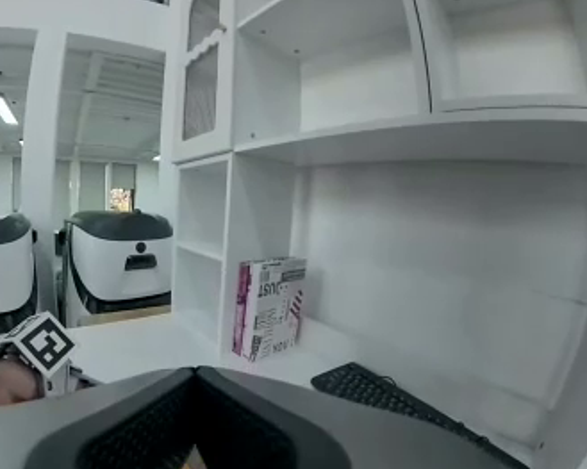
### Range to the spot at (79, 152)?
10.0 feet

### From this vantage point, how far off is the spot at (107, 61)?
5.8 feet

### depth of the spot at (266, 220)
2.3 feet

